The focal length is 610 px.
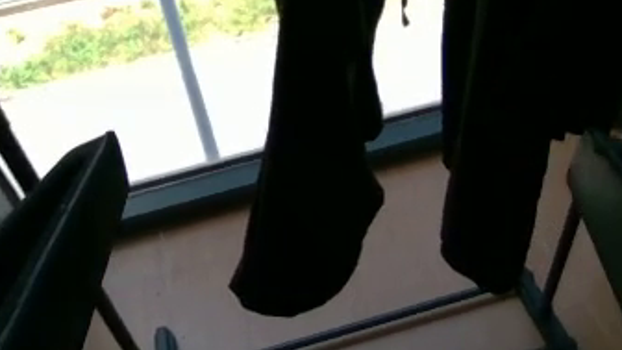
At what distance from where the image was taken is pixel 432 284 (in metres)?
1.304

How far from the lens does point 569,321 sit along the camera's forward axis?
121.8cm

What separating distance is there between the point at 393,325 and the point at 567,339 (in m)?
0.340

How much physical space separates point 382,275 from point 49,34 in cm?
88.3

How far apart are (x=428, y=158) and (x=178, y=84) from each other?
0.662 m

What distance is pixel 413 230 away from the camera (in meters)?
1.411

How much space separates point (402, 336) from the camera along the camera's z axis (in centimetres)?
123.7

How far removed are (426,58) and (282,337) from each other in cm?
80.3

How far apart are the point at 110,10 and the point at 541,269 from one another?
1.076m

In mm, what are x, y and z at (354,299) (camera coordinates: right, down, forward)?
(93, 270, 1304)

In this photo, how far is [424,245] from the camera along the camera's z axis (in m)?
1.377

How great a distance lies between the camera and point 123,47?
4.285ft

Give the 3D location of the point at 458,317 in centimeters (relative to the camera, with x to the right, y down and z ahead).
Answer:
(30.6, 29.8, 125.0)

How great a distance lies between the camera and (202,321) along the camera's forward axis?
1.331 metres

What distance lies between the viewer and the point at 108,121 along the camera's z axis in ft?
4.705

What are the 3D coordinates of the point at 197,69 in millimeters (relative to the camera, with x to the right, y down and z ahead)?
(-268, -247, 1399)

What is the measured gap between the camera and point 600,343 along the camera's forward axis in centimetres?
117.5

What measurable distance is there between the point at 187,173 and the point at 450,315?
75.1 centimetres
